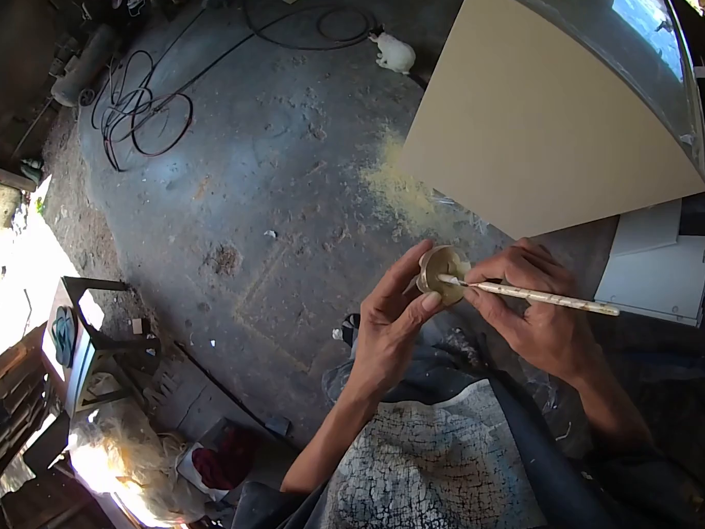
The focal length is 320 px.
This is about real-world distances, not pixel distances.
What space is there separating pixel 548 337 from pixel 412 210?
1251 mm

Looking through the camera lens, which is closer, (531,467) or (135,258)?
(531,467)

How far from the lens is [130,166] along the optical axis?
1430mm

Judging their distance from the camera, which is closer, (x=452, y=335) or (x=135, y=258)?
(x=452, y=335)

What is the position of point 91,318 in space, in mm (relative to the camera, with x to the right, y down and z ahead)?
(-1783, 329, 1569)

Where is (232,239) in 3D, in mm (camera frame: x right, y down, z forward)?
(-561, -119, 1395)

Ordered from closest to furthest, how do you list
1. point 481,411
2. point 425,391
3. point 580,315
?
point 580,315 → point 481,411 → point 425,391

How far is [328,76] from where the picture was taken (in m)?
1.48

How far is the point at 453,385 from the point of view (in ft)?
1.22

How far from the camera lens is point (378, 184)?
1.41m

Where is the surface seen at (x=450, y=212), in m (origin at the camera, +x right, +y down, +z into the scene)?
(0.451, -0.242, 1.399)

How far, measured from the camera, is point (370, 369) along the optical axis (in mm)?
300

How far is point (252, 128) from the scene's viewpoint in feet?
4.70

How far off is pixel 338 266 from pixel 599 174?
179.3 centimetres

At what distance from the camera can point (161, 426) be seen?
4.261 ft

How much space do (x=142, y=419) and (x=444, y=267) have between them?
1.80 m

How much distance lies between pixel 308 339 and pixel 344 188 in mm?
684

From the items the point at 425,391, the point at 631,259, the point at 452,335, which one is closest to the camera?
the point at 425,391

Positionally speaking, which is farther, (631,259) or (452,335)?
(631,259)

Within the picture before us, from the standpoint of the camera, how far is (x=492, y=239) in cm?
136.5

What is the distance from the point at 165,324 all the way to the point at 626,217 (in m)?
2.52

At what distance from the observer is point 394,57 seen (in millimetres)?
1394

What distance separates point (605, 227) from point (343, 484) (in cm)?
198.9
